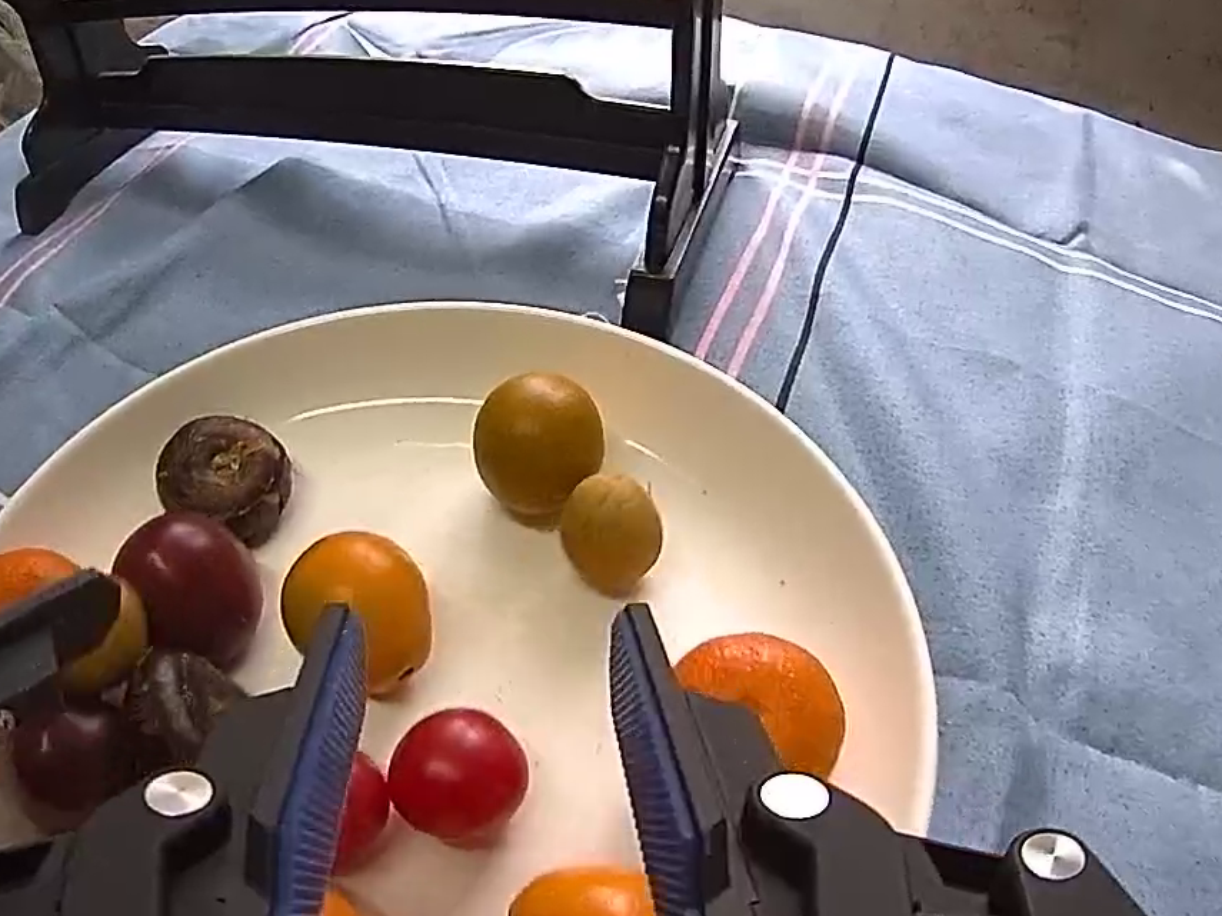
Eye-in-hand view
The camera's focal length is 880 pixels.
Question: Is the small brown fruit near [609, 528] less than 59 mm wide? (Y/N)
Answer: Y

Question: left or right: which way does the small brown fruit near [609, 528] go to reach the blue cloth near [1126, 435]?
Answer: right

